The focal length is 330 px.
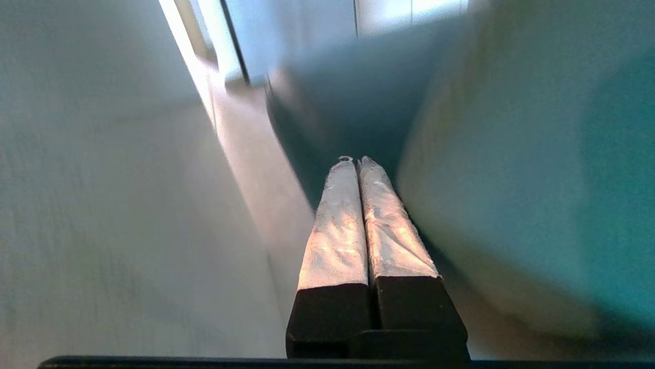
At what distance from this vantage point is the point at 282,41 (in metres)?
1.594

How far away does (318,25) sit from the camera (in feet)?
5.411

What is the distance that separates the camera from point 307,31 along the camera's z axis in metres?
1.638
